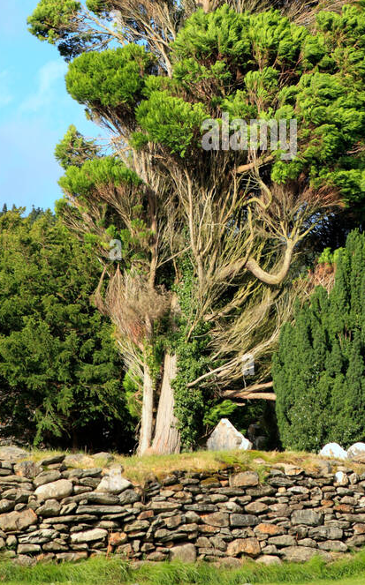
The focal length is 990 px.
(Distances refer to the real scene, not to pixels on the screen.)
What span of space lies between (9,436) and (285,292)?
7.91 metres

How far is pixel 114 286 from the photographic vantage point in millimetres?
23247

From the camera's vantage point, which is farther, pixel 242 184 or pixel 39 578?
pixel 242 184

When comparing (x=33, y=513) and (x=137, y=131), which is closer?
(x=33, y=513)

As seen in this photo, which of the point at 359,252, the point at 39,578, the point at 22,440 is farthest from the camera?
the point at 22,440

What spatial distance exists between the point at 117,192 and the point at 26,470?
32.3ft

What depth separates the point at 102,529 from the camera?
13.8 metres

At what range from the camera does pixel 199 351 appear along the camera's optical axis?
74.5 ft

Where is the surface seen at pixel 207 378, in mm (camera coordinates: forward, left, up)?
(22650, -566, -1902)

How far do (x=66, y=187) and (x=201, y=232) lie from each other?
3266 mm

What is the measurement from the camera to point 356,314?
20465 millimetres

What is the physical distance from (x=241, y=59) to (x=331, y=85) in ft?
7.52

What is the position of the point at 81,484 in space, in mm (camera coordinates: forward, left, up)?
(13902, 1343, -2570)

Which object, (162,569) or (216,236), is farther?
(216,236)

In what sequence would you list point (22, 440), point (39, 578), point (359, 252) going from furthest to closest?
point (22, 440)
point (359, 252)
point (39, 578)

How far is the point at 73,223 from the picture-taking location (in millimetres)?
23489

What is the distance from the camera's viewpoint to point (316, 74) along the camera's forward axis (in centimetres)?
2112

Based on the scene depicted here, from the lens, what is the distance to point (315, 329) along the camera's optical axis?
20573 millimetres

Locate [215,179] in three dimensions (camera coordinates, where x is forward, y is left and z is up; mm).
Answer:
(22542, -740, 2575)

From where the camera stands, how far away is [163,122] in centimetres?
2154

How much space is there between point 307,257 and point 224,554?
38.0ft

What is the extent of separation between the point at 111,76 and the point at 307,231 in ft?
18.6

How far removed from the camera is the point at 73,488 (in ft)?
45.5
